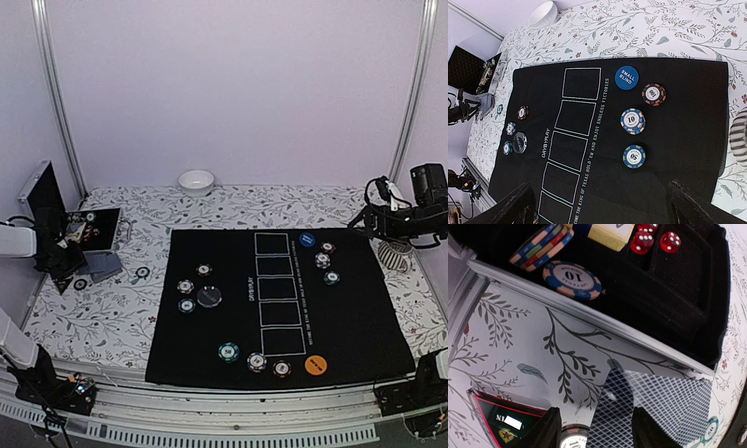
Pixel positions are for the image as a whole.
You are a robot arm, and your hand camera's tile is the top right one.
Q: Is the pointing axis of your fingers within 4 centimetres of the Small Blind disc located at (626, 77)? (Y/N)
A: N
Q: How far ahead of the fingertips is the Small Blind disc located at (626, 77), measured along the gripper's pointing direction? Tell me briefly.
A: Something like 24.3 centimetres.
